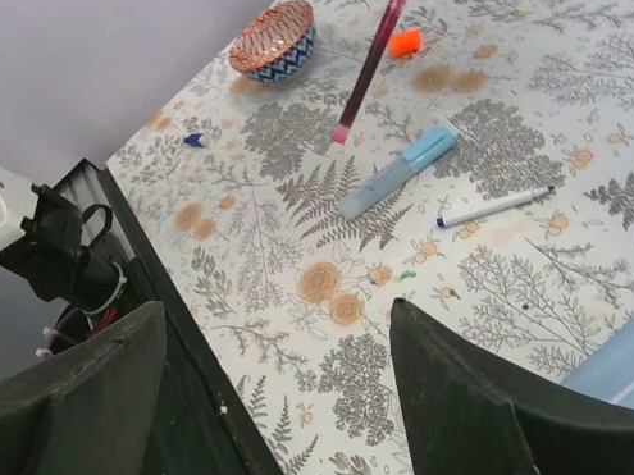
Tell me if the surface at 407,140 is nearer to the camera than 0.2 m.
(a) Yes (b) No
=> (b) No
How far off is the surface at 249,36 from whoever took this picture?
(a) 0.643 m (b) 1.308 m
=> (a) 0.643 m
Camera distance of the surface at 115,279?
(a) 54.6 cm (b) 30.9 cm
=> (a) 54.6 cm
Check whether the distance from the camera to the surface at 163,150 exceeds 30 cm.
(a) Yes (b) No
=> (a) Yes
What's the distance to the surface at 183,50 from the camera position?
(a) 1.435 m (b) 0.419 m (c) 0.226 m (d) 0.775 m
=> (d) 0.775 m
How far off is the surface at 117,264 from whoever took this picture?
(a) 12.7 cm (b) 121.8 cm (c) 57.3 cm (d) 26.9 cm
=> (c) 57.3 cm
